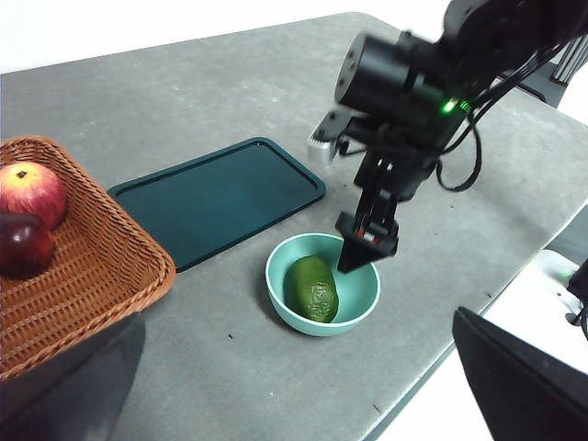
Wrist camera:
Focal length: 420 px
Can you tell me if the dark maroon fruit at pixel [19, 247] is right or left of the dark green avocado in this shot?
left
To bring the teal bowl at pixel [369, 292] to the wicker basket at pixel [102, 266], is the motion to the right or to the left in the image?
left
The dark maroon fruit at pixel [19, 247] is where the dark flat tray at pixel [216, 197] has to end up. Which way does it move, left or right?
left
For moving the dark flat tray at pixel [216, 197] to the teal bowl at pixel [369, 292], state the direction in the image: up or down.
down
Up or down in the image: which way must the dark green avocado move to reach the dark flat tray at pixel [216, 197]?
up
